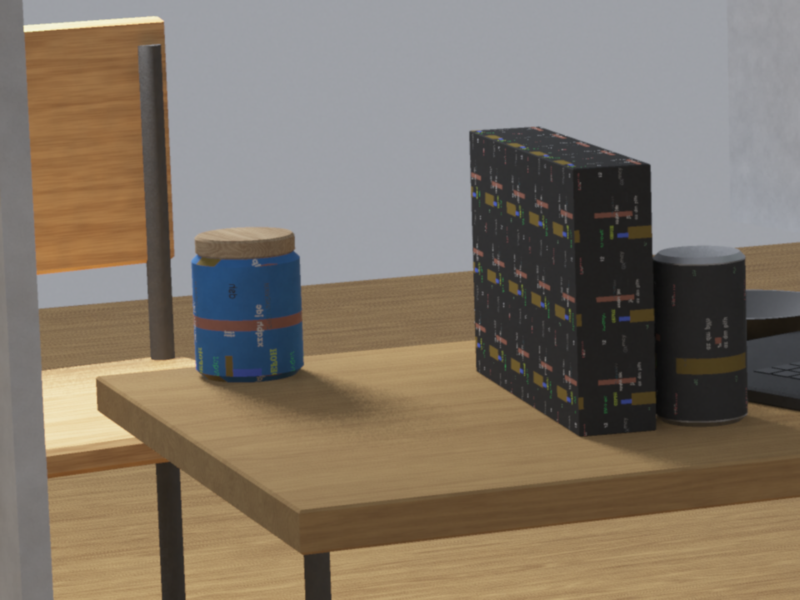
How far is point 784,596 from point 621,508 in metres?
2.239

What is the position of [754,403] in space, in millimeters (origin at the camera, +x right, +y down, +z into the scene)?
(261, 76, 2365)

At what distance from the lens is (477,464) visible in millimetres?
2189

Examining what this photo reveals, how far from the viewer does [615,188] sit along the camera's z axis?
88.40 inches

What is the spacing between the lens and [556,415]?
2.318 m

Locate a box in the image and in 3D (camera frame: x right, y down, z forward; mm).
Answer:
(564, 277), at (116, -16, 2273)

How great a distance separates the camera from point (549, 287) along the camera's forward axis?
2.311 m

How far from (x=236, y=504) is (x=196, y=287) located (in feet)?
1.147

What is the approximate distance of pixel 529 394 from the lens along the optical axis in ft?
7.816

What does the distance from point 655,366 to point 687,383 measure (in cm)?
3.6

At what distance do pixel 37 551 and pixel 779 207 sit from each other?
19.163 ft

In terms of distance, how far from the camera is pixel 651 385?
89.52 inches

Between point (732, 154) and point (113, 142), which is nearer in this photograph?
point (113, 142)

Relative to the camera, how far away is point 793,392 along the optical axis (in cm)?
234.2

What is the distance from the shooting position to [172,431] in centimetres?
235.3

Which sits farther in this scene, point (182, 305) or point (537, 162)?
point (182, 305)

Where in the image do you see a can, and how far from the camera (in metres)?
(700, 335), 2.273 metres

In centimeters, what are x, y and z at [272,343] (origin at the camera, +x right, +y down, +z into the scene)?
(-9.9, 3.4, 250.7)

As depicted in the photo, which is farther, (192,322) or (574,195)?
(192,322)
